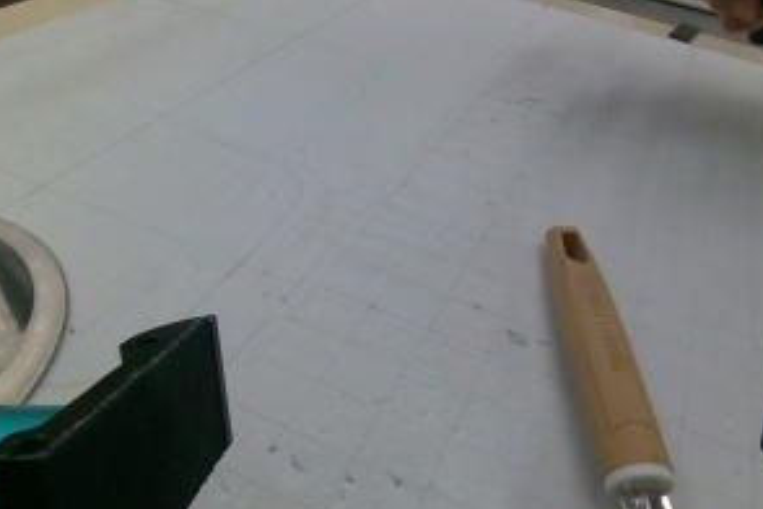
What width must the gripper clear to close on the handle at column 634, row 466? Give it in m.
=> 0.020 meters
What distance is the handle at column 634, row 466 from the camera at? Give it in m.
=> 0.158 meters
